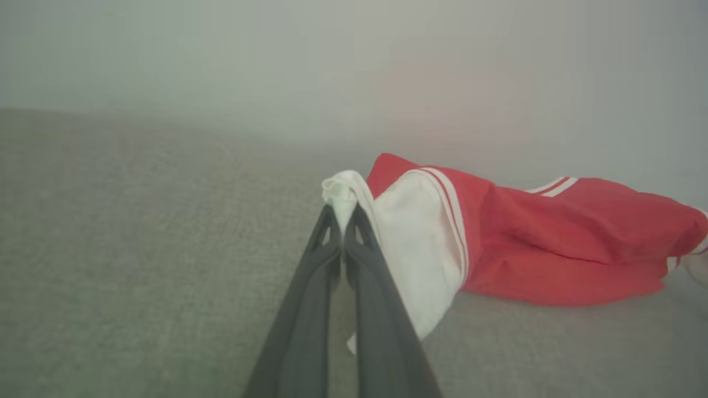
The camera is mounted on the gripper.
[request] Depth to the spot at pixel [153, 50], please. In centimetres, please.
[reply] Approximately 31 centimetres
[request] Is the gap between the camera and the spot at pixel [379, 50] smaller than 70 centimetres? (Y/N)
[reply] Y
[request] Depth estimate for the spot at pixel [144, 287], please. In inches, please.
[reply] Approximately 5 inches
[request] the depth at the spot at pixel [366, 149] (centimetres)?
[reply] Approximately 38 centimetres
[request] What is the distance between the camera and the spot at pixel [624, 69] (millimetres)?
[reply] Approximately 289 millimetres
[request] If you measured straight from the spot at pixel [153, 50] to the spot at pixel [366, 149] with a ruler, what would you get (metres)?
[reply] Approximately 0.29 metres
